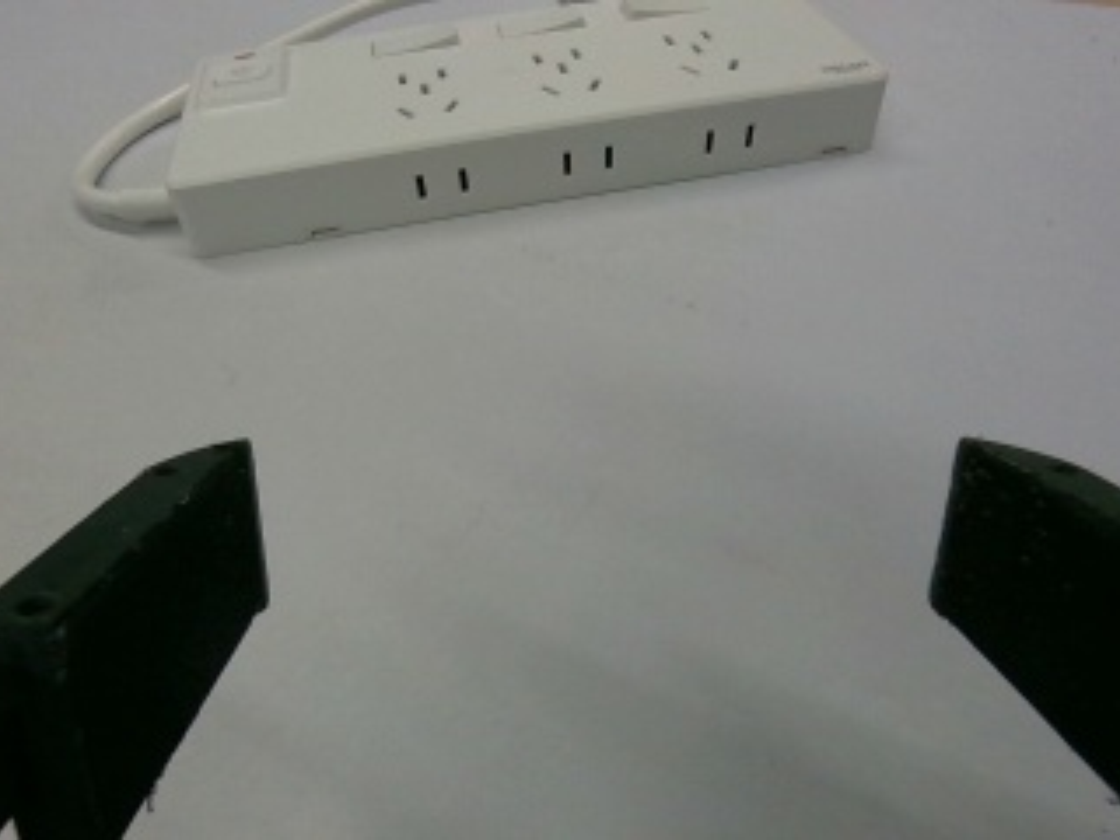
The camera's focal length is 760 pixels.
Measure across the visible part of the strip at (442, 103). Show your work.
True span: about 25.6 cm
Endpoints: (83, 162), (850, 37)
Apparent span = sqrt((850 - 83)^2 + (162 - 37)^2) = 777 px
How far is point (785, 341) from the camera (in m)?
0.185
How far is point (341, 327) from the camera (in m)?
0.200
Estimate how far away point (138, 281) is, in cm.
22.0
